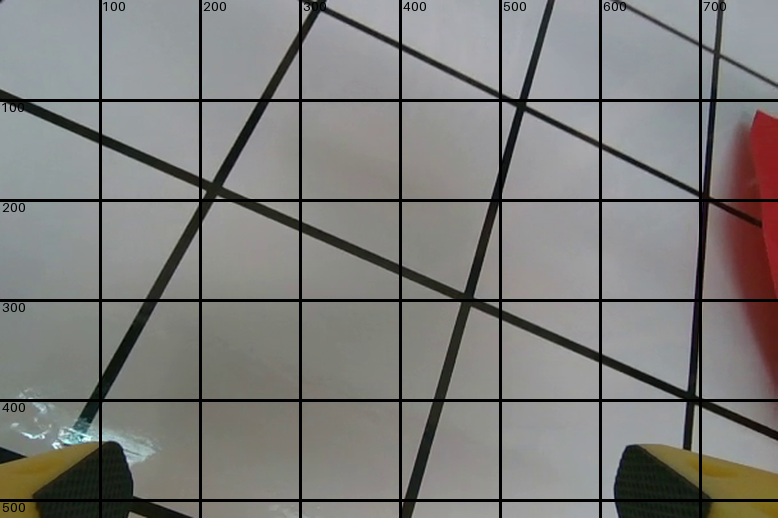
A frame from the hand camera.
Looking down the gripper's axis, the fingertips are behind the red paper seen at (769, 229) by 0.15 m.
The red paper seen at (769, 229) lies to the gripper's right.
